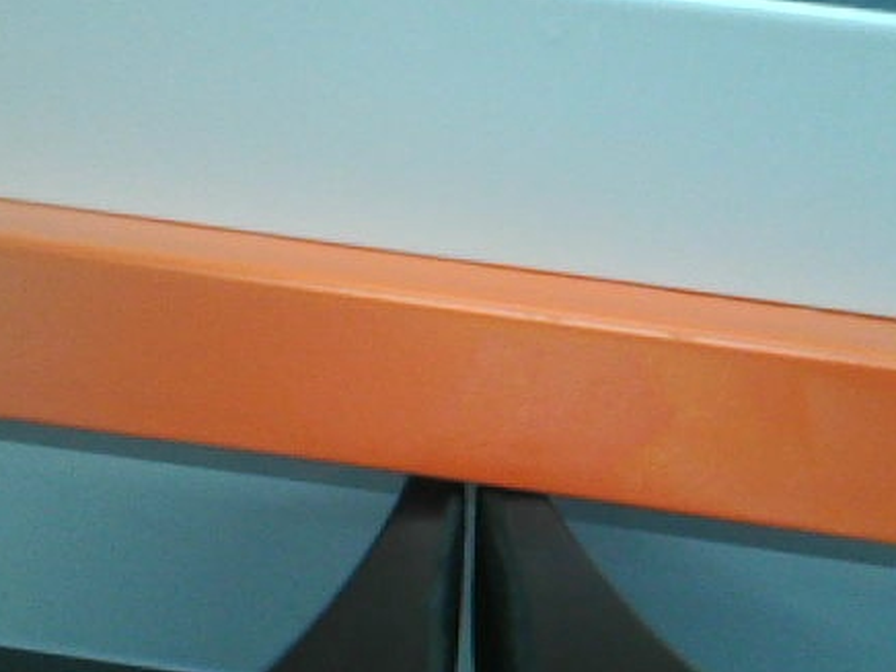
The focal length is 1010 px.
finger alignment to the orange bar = Right by 4.1 cm, up by 1.5 cm.
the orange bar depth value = 11.5 cm.
